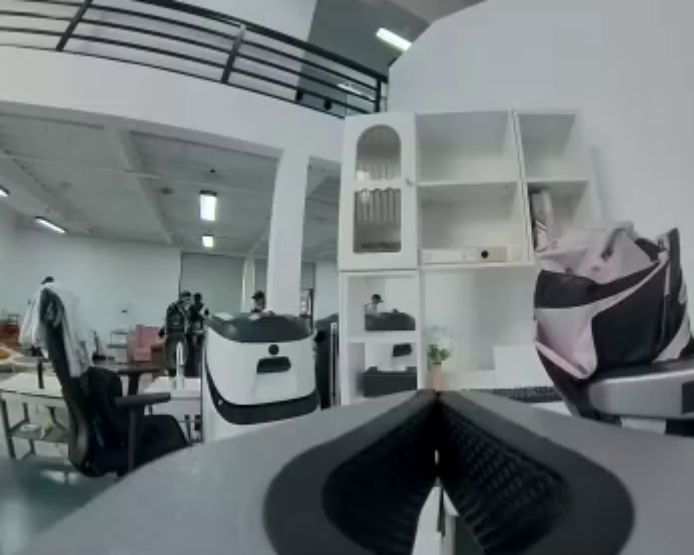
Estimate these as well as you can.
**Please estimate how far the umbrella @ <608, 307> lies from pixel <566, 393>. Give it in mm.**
The distance is about 67 mm.

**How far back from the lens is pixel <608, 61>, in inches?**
Somewhere near 31.2 in.

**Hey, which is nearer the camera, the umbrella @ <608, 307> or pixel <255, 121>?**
The umbrella @ <608, 307> is nearer the lens.

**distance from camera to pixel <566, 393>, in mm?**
165 mm.

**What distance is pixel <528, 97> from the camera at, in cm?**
The camera is 120.6 cm from pixel <528, 97>.

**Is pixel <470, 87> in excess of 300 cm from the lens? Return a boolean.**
False

